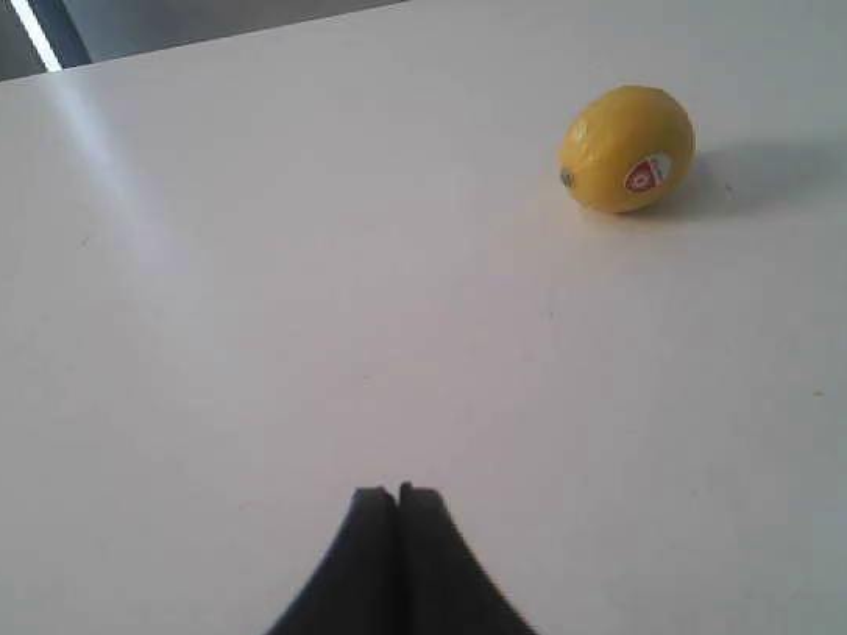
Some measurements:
The distance between the lens and the lemon is 344 mm.
To fit around the lemon, the fingers should spread 61 mm.
